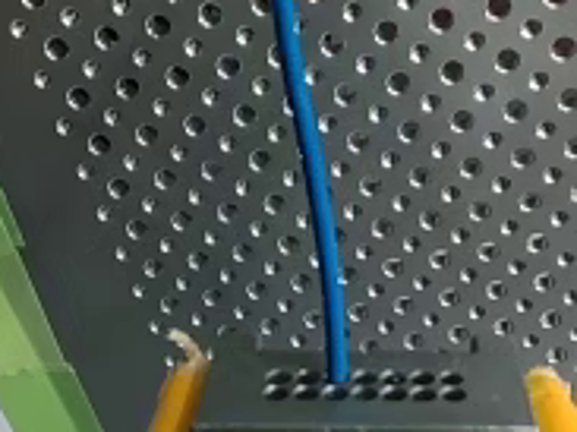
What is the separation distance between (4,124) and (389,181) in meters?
0.151

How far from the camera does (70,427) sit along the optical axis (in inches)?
18.27

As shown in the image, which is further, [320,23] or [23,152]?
[23,152]

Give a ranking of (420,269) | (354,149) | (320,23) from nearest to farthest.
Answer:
(320,23), (354,149), (420,269)

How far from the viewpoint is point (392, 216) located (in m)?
0.380

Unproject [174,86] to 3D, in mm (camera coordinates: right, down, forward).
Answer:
(-42, -49, 363)

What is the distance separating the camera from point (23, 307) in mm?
427

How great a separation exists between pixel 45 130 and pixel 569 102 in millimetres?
201

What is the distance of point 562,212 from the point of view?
0.374m

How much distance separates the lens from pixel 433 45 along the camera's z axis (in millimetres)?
341

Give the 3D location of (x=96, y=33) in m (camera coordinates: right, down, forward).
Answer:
(-0.070, -0.066, 0.355)

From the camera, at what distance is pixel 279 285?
0.405 m

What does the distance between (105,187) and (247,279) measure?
0.070 metres

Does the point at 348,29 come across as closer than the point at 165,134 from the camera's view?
Yes

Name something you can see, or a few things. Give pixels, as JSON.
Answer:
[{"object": "blue cable", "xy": [301, 121]}]

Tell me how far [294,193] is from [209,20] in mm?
75

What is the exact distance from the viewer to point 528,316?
399 millimetres

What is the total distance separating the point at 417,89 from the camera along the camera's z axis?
351 mm
